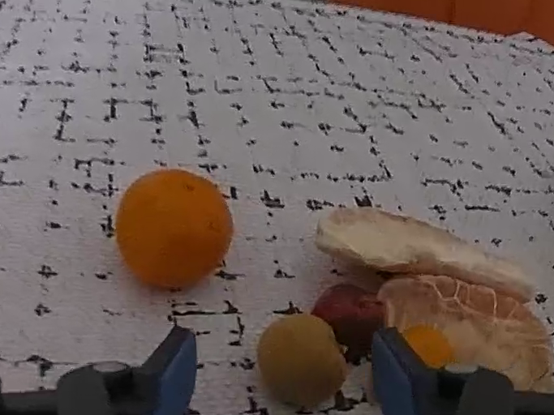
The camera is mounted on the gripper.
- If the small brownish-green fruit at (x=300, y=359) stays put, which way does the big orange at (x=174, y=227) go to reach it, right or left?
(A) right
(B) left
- A
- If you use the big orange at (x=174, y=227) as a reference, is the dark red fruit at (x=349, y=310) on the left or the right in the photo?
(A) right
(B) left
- A
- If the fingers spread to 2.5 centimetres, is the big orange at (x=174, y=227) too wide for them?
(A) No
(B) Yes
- B
